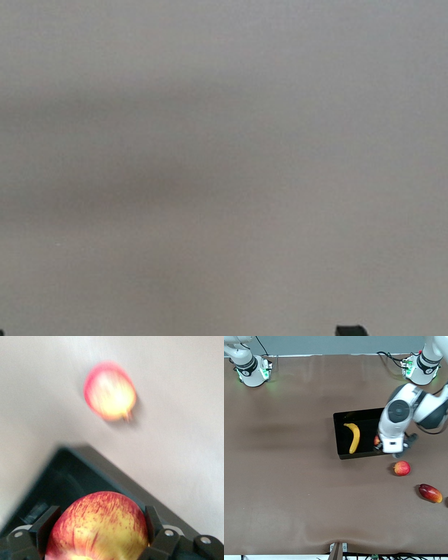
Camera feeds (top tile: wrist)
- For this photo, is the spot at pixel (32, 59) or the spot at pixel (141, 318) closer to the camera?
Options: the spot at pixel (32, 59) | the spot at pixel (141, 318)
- the spot at pixel (32, 59)
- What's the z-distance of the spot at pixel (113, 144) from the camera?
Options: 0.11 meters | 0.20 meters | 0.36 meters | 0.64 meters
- 0.64 meters
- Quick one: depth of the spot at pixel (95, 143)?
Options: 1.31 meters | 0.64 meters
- 0.64 meters
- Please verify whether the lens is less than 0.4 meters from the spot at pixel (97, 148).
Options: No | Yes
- No
